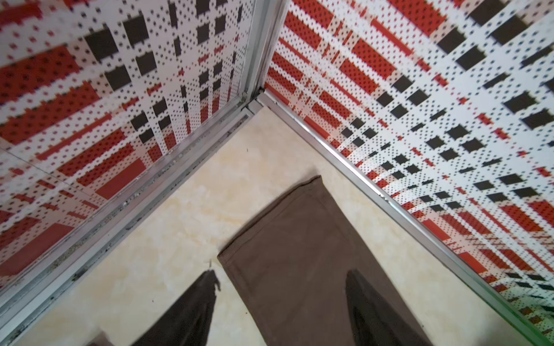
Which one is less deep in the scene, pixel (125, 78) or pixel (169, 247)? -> pixel (125, 78)
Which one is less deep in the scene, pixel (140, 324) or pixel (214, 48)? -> pixel (140, 324)
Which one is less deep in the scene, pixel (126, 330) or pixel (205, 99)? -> pixel (126, 330)
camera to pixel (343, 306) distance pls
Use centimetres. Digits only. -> 31.4
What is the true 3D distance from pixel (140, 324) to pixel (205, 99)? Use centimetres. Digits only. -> 31.1
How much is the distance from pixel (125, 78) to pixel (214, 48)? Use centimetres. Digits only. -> 12.8
